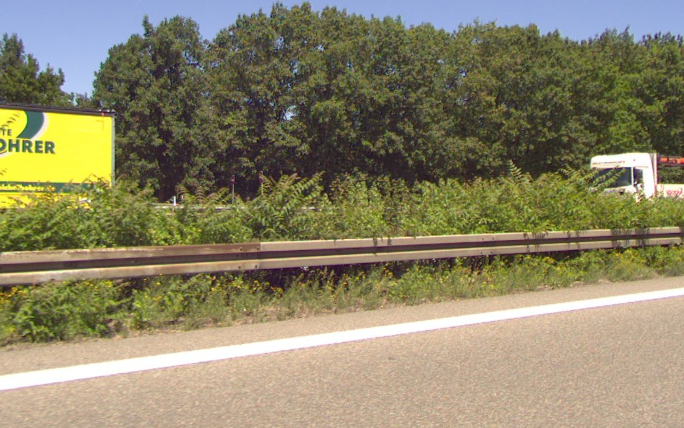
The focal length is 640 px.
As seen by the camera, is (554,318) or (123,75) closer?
(554,318)

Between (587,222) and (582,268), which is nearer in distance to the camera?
(582,268)

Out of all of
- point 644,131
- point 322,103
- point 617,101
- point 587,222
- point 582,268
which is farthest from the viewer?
point 644,131

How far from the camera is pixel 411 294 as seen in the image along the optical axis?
823cm

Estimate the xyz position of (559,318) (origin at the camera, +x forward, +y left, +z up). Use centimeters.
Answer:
(728, -226, -105)

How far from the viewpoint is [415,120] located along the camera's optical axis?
6153cm

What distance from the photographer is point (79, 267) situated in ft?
20.0

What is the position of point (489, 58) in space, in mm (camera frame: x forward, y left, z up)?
(62704, -13757, 14189)

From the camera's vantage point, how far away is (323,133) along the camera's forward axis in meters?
62.7

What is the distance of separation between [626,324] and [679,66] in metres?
74.8

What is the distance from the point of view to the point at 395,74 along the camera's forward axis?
5757 cm

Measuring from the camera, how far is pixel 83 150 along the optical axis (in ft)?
58.6

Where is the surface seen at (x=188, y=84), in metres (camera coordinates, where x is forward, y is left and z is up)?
(53.75, 13.28, 10.75)

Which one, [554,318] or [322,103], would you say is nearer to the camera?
[554,318]

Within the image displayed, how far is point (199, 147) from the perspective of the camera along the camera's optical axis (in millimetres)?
55377

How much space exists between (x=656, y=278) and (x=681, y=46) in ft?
249

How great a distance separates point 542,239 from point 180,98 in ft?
157

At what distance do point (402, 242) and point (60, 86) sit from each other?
56.3m

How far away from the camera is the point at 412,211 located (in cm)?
1071

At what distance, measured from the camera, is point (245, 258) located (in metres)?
7.18

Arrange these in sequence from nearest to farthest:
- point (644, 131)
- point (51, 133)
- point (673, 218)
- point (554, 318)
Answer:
point (554, 318) < point (673, 218) < point (51, 133) < point (644, 131)

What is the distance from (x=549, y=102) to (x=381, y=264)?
184 ft

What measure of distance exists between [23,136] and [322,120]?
42.3 meters
